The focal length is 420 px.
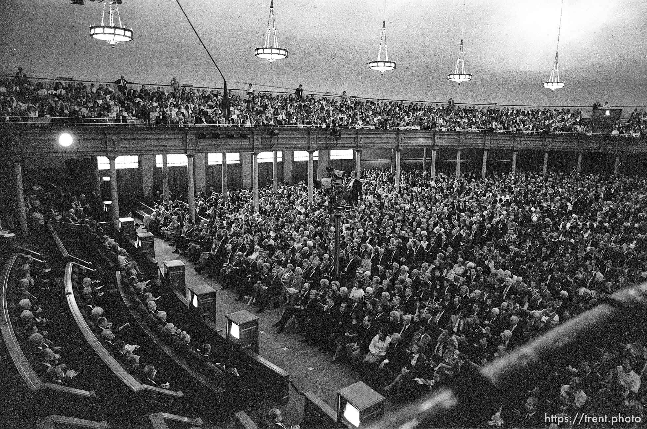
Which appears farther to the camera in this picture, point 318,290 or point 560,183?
point 560,183

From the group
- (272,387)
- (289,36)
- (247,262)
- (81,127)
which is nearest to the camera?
(272,387)

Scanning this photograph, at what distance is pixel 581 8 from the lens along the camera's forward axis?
26.4 metres

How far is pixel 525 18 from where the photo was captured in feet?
102

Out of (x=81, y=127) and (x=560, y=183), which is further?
(x=560, y=183)

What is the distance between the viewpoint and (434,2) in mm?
28891

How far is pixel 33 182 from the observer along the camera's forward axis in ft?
69.3

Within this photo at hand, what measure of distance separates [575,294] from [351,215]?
10185mm

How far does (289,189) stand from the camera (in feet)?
80.3

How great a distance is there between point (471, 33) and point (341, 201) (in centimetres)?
2662

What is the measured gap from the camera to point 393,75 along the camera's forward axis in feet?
114

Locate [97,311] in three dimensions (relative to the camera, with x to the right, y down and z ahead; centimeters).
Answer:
(-427, 183, 800)

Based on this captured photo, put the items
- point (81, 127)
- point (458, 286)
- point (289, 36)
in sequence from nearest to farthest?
point (458, 286), point (81, 127), point (289, 36)

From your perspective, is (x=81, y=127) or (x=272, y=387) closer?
(x=272, y=387)

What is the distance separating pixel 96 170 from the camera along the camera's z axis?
64.1 ft

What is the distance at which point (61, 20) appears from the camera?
20688 mm

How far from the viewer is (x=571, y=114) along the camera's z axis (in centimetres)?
3462

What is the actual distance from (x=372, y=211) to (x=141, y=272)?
9.35 metres

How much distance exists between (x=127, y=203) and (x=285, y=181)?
10.5 meters

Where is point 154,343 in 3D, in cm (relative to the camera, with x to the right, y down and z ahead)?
(-300, 229, 753)

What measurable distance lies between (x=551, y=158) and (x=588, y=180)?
11.3 metres

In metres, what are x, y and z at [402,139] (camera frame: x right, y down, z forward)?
(4.98, -4.73, 26.70)

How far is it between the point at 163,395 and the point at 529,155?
36585 mm
